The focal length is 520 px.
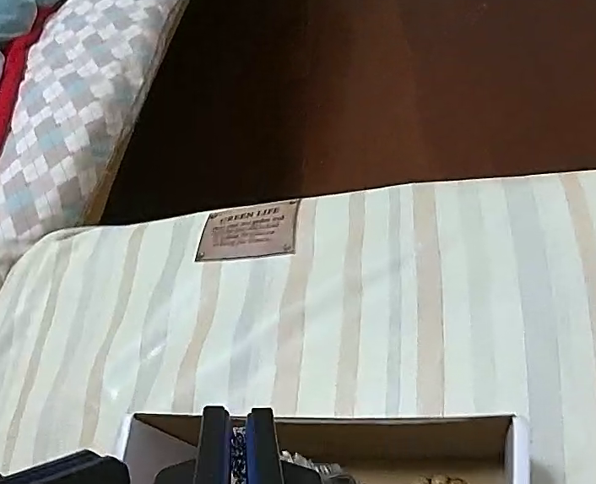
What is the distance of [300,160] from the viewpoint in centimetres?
106.7

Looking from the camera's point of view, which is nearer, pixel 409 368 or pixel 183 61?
pixel 409 368

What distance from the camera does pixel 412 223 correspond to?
320 millimetres

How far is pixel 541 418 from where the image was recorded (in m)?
0.229

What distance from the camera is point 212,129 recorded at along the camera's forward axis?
1.231 meters

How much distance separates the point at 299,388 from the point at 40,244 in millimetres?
315

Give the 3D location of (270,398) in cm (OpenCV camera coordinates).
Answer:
(-1.5, 8.9, 29.0)

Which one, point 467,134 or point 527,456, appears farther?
point 467,134

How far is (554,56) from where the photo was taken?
98.4 cm

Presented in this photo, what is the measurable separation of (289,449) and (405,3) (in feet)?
4.241

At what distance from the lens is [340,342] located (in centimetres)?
29.4

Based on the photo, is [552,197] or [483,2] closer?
[552,197]

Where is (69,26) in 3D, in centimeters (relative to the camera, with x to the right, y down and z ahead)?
(-33.8, -33.9, 69.4)

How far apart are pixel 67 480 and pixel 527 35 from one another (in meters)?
1.217

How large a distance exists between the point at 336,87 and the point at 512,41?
0.426 m

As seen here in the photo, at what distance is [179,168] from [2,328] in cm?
81.9

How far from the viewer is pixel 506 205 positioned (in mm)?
301

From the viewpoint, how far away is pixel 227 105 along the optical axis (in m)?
1.266

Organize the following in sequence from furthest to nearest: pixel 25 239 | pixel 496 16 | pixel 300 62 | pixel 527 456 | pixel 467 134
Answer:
pixel 300 62 > pixel 496 16 > pixel 467 134 > pixel 25 239 > pixel 527 456

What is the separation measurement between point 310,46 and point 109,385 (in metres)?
1.150

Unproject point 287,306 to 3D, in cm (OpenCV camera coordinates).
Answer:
(-0.6, 4.0, 32.0)

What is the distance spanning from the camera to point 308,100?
3.830 feet

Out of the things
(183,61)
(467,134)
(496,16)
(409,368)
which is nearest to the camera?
(409,368)
